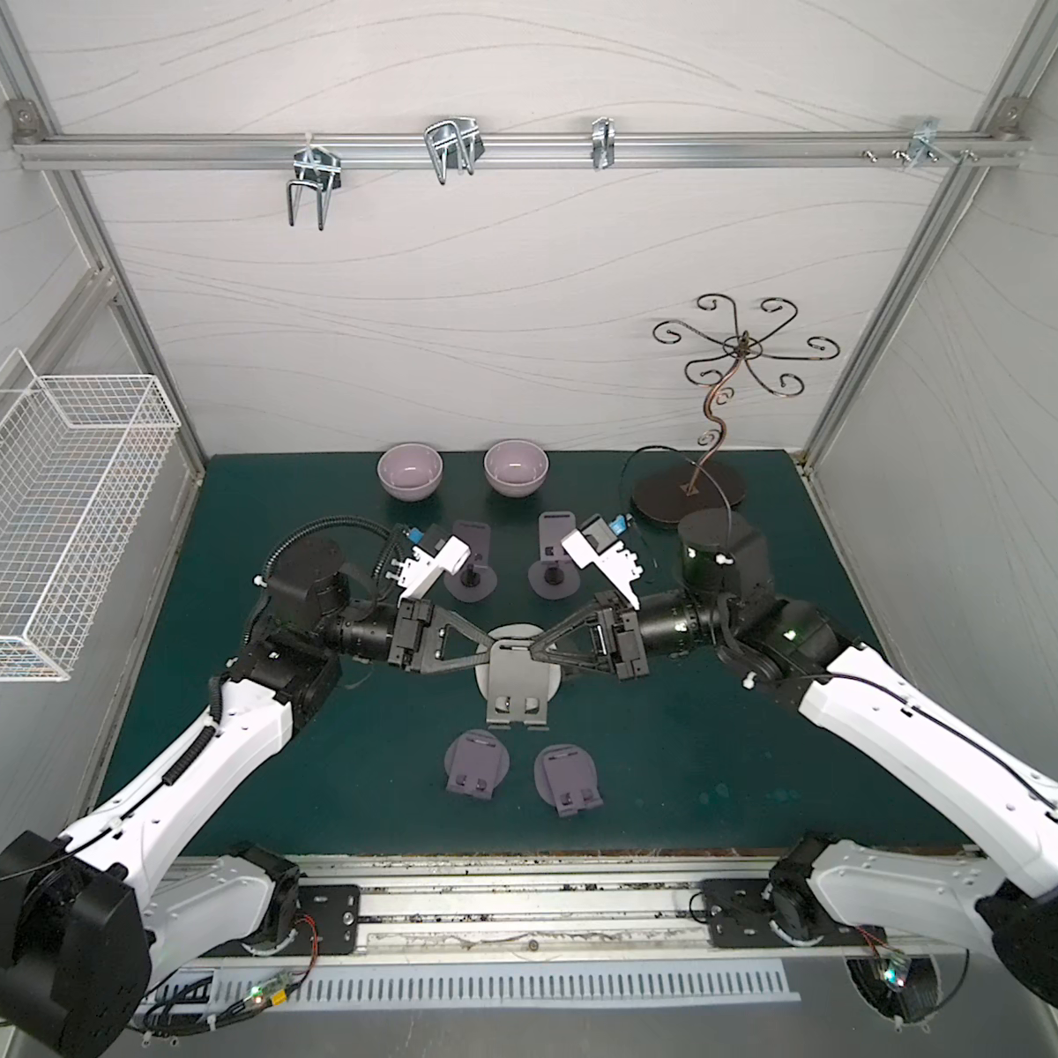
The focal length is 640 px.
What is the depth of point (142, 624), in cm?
106.8
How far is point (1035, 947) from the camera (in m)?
0.43
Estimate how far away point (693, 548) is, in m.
0.55
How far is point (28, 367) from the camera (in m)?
0.77
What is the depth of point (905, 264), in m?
0.96
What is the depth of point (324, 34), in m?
0.75
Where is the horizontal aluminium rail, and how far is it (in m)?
(29, 149), 0.782 m
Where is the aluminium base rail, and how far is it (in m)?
(420, 912), 0.765 m
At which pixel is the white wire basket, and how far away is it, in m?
(5, 550), 0.704 m
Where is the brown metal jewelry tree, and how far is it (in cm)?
(696, 488), 116.6 cm
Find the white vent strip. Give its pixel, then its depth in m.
(314, 985), 0.713 m
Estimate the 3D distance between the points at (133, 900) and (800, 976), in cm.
71.3
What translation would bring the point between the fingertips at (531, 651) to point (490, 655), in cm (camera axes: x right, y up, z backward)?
-3.9, -0.3, 0.4
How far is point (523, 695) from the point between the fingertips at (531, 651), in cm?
4.3
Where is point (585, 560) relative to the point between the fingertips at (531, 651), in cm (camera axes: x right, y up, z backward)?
4.9, 9.0, 2.2
